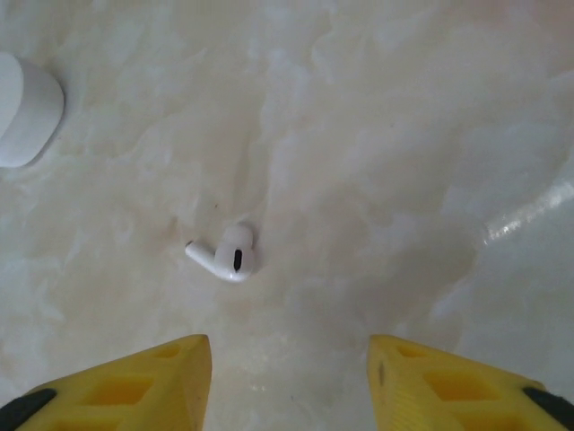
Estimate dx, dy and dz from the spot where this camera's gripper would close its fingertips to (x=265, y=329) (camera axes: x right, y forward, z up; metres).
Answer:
(-0.009, 0.047, -0.009)

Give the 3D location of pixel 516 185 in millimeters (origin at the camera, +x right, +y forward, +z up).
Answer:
(74, 112, 11)

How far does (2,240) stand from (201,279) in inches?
5.40

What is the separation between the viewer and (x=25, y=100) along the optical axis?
6.54 inches

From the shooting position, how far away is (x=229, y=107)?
0.499 feet

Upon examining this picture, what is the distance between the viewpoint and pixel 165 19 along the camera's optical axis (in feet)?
0.548

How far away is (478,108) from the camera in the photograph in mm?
117

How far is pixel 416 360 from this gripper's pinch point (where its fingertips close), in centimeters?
3.3

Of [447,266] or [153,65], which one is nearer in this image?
[447,266]

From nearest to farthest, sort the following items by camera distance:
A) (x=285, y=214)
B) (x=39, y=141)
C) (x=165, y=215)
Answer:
(x=285, y=214)
(x=165, y=215)
(x=39, y=141)

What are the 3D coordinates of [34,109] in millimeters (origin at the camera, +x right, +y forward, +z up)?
(-124, 171, 54)

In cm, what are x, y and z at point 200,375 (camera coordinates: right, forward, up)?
(-2.1, 8.4, -3.8)

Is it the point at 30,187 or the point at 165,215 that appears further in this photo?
the point at 30,187

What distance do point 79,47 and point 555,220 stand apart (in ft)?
0.752

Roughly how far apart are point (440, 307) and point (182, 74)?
0.145 m

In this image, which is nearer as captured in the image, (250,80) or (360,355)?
(360,355)

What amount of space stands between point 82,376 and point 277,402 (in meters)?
0.087

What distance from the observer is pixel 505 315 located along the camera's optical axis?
0.111 m

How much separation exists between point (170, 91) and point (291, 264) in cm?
9.9

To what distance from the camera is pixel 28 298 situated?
191 mm

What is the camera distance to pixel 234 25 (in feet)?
0.503

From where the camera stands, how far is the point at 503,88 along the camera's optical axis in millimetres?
115

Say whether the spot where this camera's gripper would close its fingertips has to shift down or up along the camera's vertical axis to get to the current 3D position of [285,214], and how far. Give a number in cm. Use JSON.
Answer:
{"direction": "up", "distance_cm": 3.7}

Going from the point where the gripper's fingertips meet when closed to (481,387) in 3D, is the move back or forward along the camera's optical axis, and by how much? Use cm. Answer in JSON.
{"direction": "back", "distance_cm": 2.6}

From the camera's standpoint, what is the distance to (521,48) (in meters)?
0.114

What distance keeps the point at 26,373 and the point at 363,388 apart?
0.181 metres

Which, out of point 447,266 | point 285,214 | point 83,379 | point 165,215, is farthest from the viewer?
point 165,215
